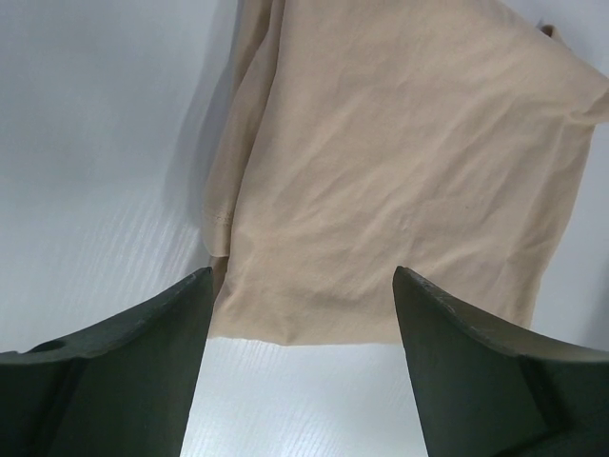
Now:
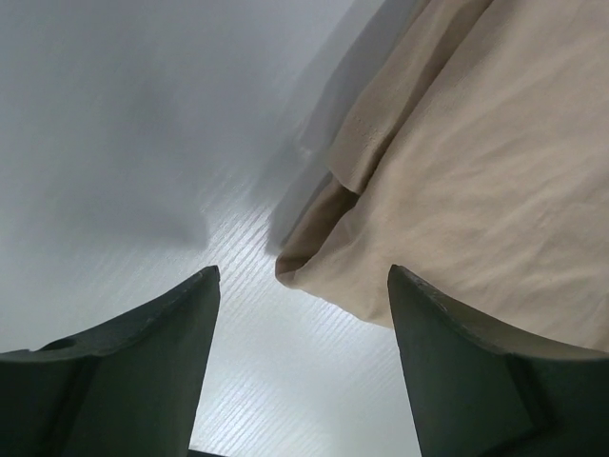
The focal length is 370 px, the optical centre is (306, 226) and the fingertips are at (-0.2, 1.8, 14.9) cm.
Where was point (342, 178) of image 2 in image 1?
[209, 249]
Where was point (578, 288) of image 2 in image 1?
[464, 265]
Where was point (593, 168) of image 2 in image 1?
[426, 172]
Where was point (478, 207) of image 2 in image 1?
[334, 233]
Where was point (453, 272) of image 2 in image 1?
[340, 287]
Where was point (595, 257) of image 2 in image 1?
[464, 237]
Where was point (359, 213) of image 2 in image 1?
[231, 270]
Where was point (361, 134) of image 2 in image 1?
[211, 217]
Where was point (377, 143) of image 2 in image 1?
[223, 219]
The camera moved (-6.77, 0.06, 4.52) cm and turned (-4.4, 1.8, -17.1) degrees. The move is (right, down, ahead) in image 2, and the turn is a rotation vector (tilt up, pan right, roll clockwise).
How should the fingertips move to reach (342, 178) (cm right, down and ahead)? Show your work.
In image 1: (209, 249)
Lens distortion: small
Without the rotation = (209, 249) rotated by (4.4, -1.8, 17.1) degrees = (198, 189)
Disparity in x = 198 − 342 = -144 px
Pixels from centre = 198 − 306 = -108 px
Depth = (focal length × move right − pixels from centre × move ahead) / disparity = (370 × (-6.77) − (-108) × 4.52) / (-144) = (-2504.9 − (-488.16)) / (-144) = -2016.74 / (-144) = 14.0 cm
Right of the camera = (x − centre x) × depth / focal length = (342 − 306) × 14.0 / 370 = 1.4 cm
Down from the camera = (y − centre y) × depth / focal length = (178 − 226) × 14.0 / 370 = -1.8 cm
From the fingertips = (right, down, depth) − fingertips = (1.4, -1.8, 14.0) − (-0.2, 1.8, 14.9) = (1.6, -3.6, -0.9) cm
Would closing now pinch that exact spot? no
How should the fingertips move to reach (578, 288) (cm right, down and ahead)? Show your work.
In image 1: (464, 265)
Lens distortion: small
Without the rotation = (464, 265) rotated by (4.4, -1.8, 17.1) degrees = (435, 279)
Disparity in x = 435 − 578 = -143 px
Pixels from centre = 435 − 306 = 129 px
Depth = (focal length × move right − pixels from centre × move ahead) / disparity = (370 × (-6.77) − 129 × 4.52) / (-143) = (-2504.9 − 583.08) / (-143) = -3087.98 / (-143) = 21.6 cm
Right of the camera ≈ 16.2 cm
Down from the camera ≈ 3.7 cm
From the fingertips = (right, down, depth) − fingertips = (16.2, 3.7, 21.6) − (-0.2, 1.8, 14.9) = (16.4, 1.9, 6.7) cm
Would closing now pinch that exact spot? no
